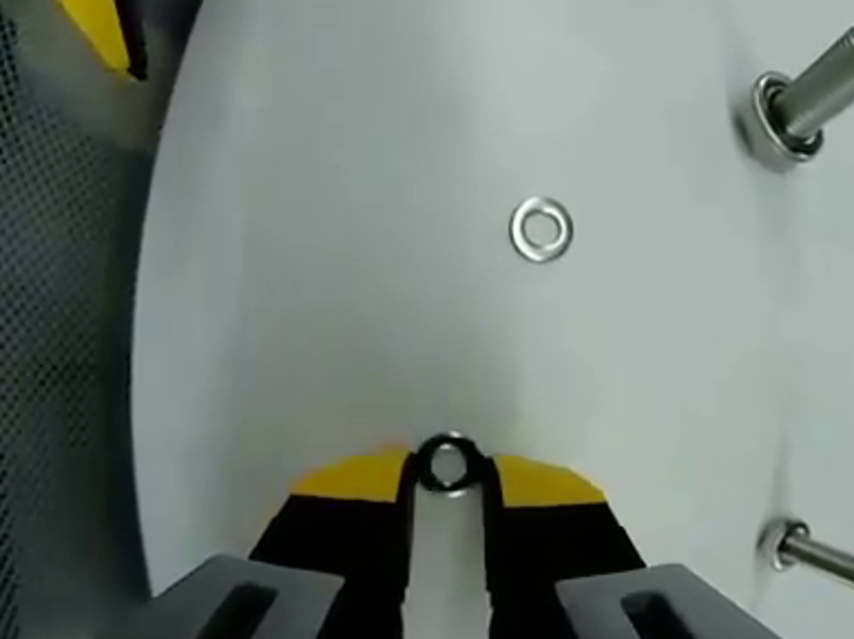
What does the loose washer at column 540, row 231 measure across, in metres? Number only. 0.019
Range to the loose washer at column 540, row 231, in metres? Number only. 0.135
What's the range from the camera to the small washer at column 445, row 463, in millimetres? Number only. 121
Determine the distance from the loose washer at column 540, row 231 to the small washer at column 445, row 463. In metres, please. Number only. 0.072
